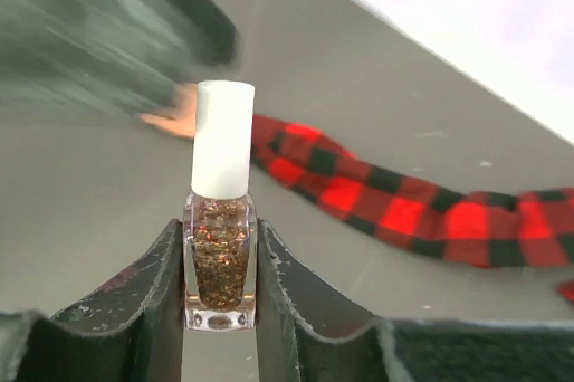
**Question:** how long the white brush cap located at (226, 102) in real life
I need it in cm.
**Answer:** Somewhere around 3.1 centimeters.

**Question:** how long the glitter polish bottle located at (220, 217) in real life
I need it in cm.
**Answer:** Somewhere around 6.9 centimeters.

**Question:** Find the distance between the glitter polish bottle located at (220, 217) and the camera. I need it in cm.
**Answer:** Depth: 11.7 centimeters.

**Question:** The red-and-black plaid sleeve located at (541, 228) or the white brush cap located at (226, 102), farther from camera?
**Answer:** The farther one is the red-and-black plaid sleeve.

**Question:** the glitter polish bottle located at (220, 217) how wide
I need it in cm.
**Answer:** Around 1.9 centimeters, I'd say.

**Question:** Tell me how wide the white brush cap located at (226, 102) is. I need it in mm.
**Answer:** I'd say 15 millimeters.

